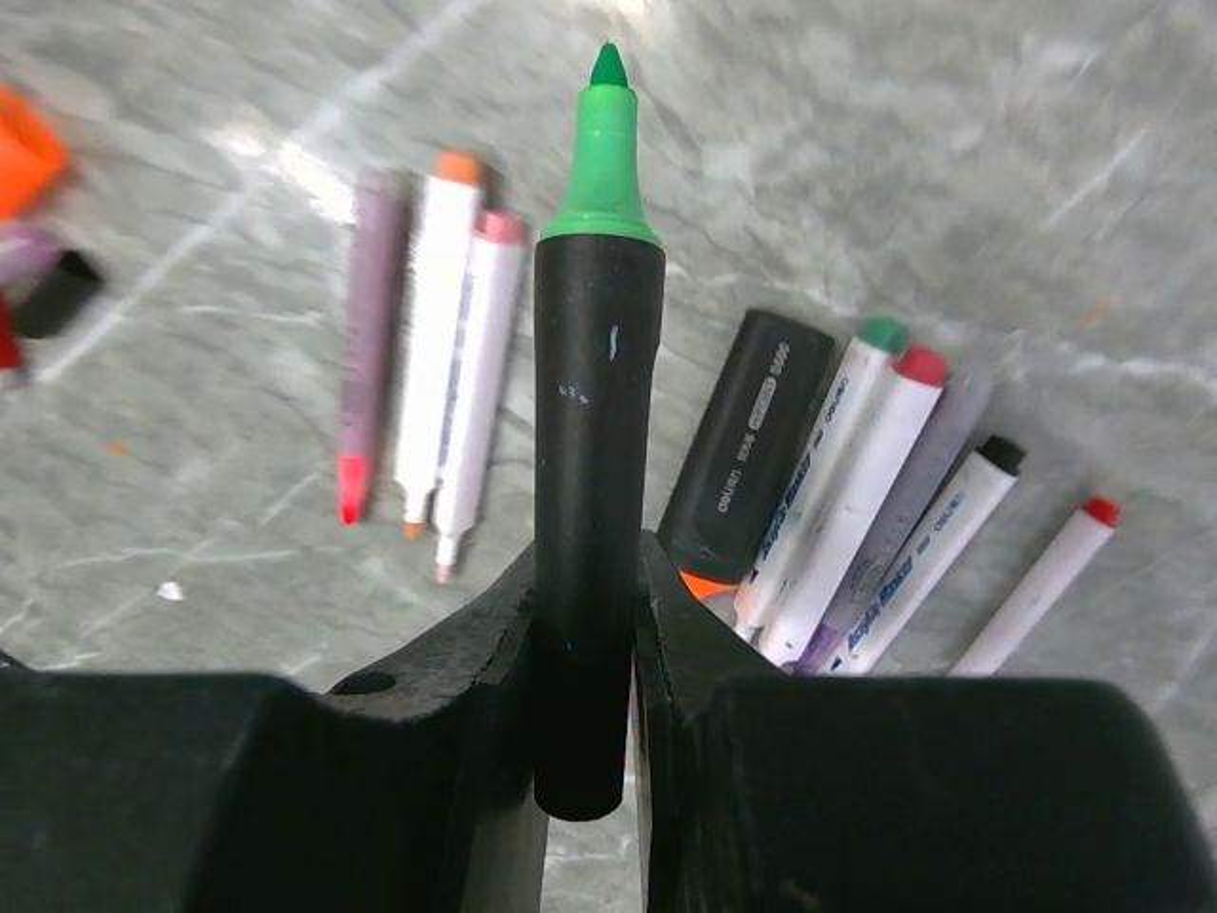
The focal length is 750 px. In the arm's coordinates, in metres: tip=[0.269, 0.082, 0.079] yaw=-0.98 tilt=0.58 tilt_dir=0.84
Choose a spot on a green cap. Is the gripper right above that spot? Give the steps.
Green cap: pixel (885, 333)
Spot straight below the gripper: (645, 442)
Error right in the image ≈ 0.061 m
Error up in the image ≈ 0.034 m
Image right, in the arm's axes = (cos(yaw), sin(yaw)) = (cos(-0.98), sin(-0.98)) = (0.557, -0.830)
Image up, in the arm's axes = (-sin(yaw), cos(yaw)) = (0.830, 0.557)
Move = error right × image right + error up × image up = 0.061 × (0.557, -0.830) + 0.034 × (0.830, 0.557) = (0.062, -0.032) m
Target = tip + move = (0.269, 0.082) + (0.062, -0.032) = (0.331, 0.050) m
Length of the move = √(0.062² + (-0.032)²) = 0.070 m
Lined up (within 0.02 m)? 0.070 ≥ 0.02, so no
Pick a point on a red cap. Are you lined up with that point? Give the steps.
Red cap: pixel (1100, 508)
Spot straight below the gripper: (645, 442)
Error right in the image ≈ 0.121 m
Error up in the image ≈ -0.011 m
Image right, in the arm's axes = (cos(yaw), sin(yaw)) = (cos(-0.98), sin(-0.98)) = (0.557, -0.830)
Image up, in the arm's axes = (-sin(yaw), cos(yaw)) = (0.830, 0.557)
Move = error right × image right + error up × image up = 0.121 × (0.557, -0.830) + (-0.011) × (0.830, 0.557) = (0.058, -0.107) m
Target = tip + move = (0.269, 0.082) + (0.058, -0.107) = (0.327, -0.025) m
Length of the move = √(0.058² + (-0.107)²) = 0.122 m
Lined up (within 0.02 m)? 0.122 ≥ 0.02, so no
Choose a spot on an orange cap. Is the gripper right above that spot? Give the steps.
Orange cap: pixel (40, 160)
Spot straight below the gripper: (645, 442)
Error right in the image ≈ -0.168 m
Error up in the image ≈ 0.078 m
Image right, in the arm's axes = (cos(yaw), sin(yaw)) = (cos(-0.98), sin(-0.98)) = (0.557, -0.830)
Image up, in the arm's axes = (-sin(yaw), cos(yaw)) = (0.830, 0.557)
Move = error right × image right + error up × image up = -0.168 × (0.557, -0.830) + 0.078 × (0.830, 0.557) = (-0.029, 0.183) m
Target = tip + move = (0.269, 0.082) + (-0.029, 0.183) = (0.240, 0.265) m
Length of the move = √((-0.029)² + 0.183²) = 0.185 m
Lined up (within 0.02 m)? 0.185 ≥ 0.02, so no
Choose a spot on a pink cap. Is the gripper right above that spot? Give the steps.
Pink cap: pixel (497, 227)
Spot straight below the gripper: (645, 442)
Error right in the image ≈ -0.038 m
Error up in the image ≈ 0.059 m
Image right, in the arm's axes = (cos(yaw), sin(yaw)) = (cos(-0.98), sin(-0.98)) = (0.557, -0.830)
Image up, in the arm's axes = (-sin(yaw), cos(yaw)) = (0.830, 0.557)
Move = error right × image right + error up × image up = -0.038 × (0.557, -0.830) + 0.059 × (0.830, 0.557) = (0.028, 0.064) m
Target = tip + move = (0.269, 0.082) + (0.028, 0.064) = (0.297, 0.146) m
Length of the move = √(0.028² + 0.064²) = 0.070 m
Lined up (within 0.02 m)? 0.070 ≥ 0.02, so no
